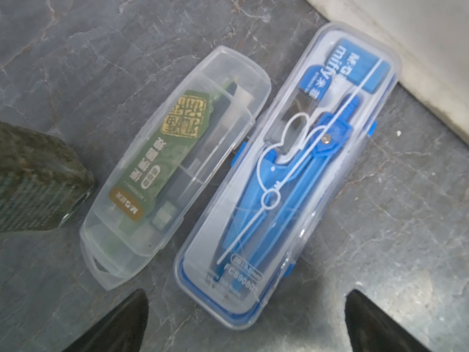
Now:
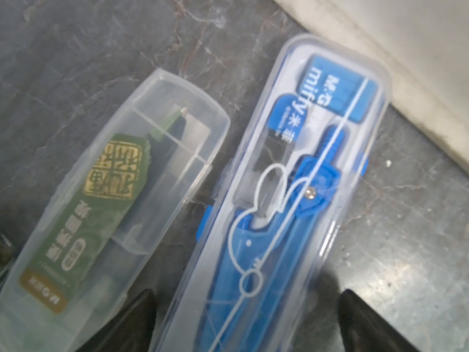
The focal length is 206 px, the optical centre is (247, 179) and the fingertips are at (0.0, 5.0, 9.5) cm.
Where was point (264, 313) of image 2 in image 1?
[278, 224]
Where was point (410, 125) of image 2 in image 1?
[418, 103]
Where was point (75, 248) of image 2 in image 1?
[152, 172]
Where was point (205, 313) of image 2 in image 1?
[232, 217]
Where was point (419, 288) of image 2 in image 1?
[422, 239]
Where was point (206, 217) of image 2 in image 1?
[241, 150]
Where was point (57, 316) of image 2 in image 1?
[135, 223]
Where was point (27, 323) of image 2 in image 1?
[109, 230]
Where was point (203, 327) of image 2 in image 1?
[229, 227]
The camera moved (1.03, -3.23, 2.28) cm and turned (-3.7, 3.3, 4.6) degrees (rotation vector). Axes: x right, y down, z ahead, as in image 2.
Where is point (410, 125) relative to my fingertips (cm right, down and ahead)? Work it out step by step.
In image 1: (418, 103)
Lens distortion: small
Without the rotation = (418, 103) rotated by (3.7, -3.3, -4.6) degrees = (396, 78)
Disparity in y = 78 − 125 = -47 px
Pixels from centre = 78 − 179 = -101 px
Depth = (focal length × move down − pixels from centre × move ahead) ÷ disparity = (206 × (-3.23) − (-101) × 2.28) ÷ (-47) = (-665.38 − (-230.28)) ÷ (-47) = -435.1 ÷ (-47) = 9.3 cm
Right of the camera = (x − centre x) × depth ÷ focal length = (410 − 247) × 9.3 ÷ 206 = 7.4 cm
Down from the camera = (y − centre y) × depth ÷ focal length = (125 − 179) × 9.3 ÷ 206 = -2.4 cm
From the fingertips = (right, down, depth) − fingertips = (7.4, -2.4, 9.3) − (0.0, 5.0, 9.5) = (7.4, -7.4, -0.2) cm
If I closed now, would that point be between the fingertips? no
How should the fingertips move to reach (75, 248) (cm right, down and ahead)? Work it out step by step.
In image 1: (152, 172)
Lens distortion: small
Without the rotation = (152, 172) rotated by (3.7, -3.3, -4.6) degrees = (136, 167)
Disparity in y = 167 − 248 = -81 px
Pixels from centre = 167 − 179 = -12 px
Depth = (focal length × move down − pixels from centre × move ahead) ÷ disparity = (206 × (-3.23) − (-12) × 2.28) ÷ (-81) = (-665.38 − (-27.36)) ÷ (-81) = -638.02 ÷ (-81) = 7.9 cm
Right of the camera = (x − centre x) × depth ÷ focal length = (75 − 247) × 7.9 ÷ 206 = -6.6 cm
Down from the camera = (y − centre y) × depth ÷ focal length = (248 − 179) × 7.9 ÷ 206 = 2.6 cm
From the fingertips = (right, down, depth) − fingertips = (-6.6, 2.6, 7.9) − (0.0, 5.0, 9.5) = (-6.6, -2.4, -1.6) cm
If I closed now, would that point be between the fingertips? no
